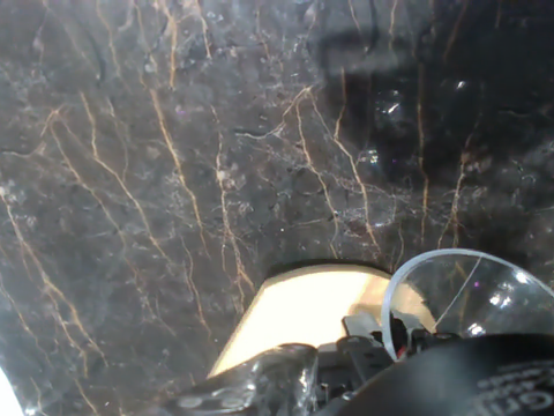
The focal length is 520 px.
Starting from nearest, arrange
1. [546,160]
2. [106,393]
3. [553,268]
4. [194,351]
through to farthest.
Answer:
[546,160], [553,268], [194,351], [106,393]

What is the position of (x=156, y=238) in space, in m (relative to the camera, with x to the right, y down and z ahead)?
(-0.083, 0.021, 0.362)

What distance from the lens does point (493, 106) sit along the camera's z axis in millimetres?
284

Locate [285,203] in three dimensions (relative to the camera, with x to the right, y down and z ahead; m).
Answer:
(0.006, -0.003, 0.335)

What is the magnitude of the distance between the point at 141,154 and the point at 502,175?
0.714 feet

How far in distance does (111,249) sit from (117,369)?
14.1 centimetres

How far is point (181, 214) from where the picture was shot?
34.8 cm

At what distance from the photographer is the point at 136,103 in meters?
0.301

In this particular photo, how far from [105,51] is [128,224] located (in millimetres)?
120

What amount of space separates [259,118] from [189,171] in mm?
59

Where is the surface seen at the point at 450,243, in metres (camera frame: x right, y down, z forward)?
(0.115, 0.023, 0.343)

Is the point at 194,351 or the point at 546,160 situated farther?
the point at 194,351

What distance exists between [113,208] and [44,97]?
3.21 inches

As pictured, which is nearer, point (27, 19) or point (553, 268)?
point (27, 19)

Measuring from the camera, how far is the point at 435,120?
0.957ft

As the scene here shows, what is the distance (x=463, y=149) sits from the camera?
0.301m

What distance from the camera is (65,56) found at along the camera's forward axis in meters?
0.288

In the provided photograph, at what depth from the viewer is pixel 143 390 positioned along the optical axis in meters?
0.473

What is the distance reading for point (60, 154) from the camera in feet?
1.072

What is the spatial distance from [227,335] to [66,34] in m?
0.247

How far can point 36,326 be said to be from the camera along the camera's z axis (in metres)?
0.431

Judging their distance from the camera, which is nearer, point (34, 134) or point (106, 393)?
point (34, 134)

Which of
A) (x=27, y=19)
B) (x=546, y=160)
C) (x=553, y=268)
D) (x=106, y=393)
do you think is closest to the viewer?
(x=27, y=19)
